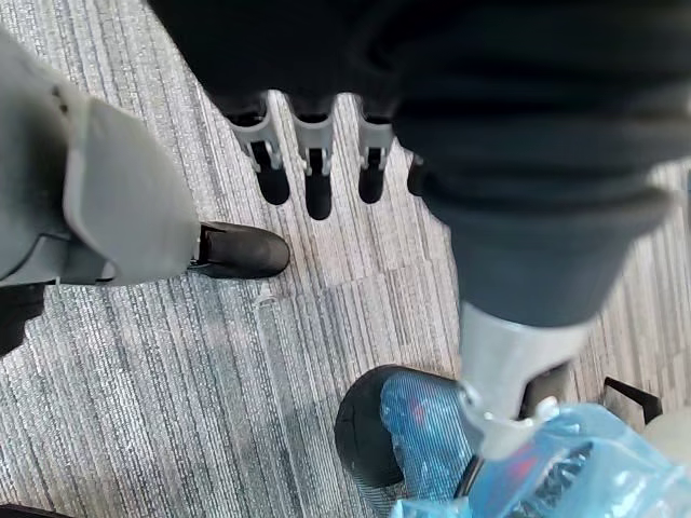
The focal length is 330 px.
[request] Compute the depth difference, the spot at [416, 391] minus the spot at [544, 167]. Measure in millimetres.
[reply] 385
[request] Compute the depth difference, the spot at [242, 201] minus the spot at [89, 152]. Measure in millimetres.
[reply] 345
[request] Compute the depth difference, the spot at [447, 419] minus the spot at [605, 193]. Measure in millimetres.
[reply] 313
[request] what depth is the spot at [469, 249] at
Measure in millimetres.
[reply] 55
